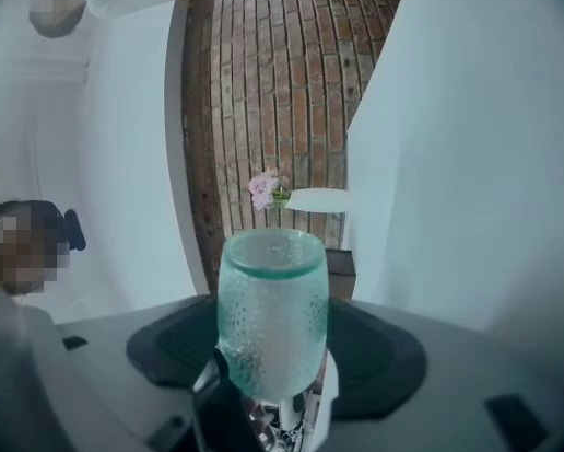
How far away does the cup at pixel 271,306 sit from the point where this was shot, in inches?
Close to 2.9 in.

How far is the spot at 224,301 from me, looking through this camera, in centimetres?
Close to 8.0 cm.

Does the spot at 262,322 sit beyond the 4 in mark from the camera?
No

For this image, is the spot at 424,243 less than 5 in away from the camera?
Yes

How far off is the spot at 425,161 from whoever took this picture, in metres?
0.076 m, roughly.

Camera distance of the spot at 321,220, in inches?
23.0 in.

